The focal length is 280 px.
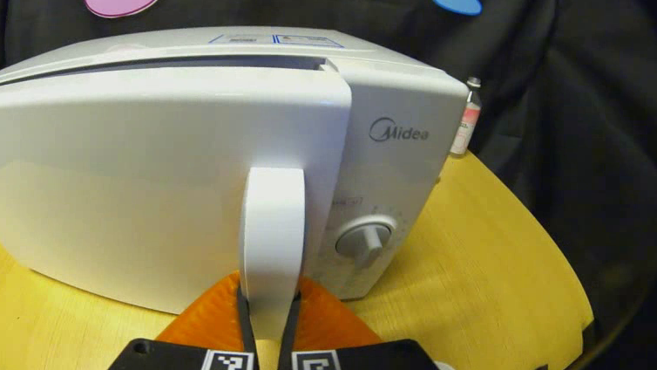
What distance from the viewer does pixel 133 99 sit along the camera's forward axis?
0.077 m

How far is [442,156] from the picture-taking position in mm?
146

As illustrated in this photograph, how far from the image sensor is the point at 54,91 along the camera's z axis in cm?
6.7

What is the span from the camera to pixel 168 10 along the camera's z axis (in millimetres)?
397

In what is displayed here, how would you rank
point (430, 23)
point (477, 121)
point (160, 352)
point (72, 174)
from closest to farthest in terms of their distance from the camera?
point (160, 352), point (72, 174), point (430, 23), point (477, 121)

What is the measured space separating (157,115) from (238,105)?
0.031 metres

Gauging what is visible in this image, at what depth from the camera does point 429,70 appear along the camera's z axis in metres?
0.131

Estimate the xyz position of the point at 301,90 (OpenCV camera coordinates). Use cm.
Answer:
(-0.9, -3.7, 9.0)

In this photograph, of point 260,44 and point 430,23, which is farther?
point 430,23

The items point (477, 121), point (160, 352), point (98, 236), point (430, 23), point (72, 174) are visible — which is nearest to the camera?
point (160, 352)

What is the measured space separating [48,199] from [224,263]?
0.383 ft

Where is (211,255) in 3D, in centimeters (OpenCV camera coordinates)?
(-6.2, 4.5, 13.9)

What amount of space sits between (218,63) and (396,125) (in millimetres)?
92

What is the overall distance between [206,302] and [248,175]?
6.7 cm

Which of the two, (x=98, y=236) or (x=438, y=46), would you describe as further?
(x=438, y=46)

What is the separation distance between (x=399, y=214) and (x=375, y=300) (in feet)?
0.492

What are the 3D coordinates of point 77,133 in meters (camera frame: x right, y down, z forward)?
(-0.104, -0.023, 0.079)

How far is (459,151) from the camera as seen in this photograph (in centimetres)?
52.3

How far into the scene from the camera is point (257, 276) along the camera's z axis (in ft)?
0.326

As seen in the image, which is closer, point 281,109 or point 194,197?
point 281,109

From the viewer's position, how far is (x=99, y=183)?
98 millimetres

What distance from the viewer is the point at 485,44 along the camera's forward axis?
0.500m

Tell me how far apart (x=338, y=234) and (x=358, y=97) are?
0.098m
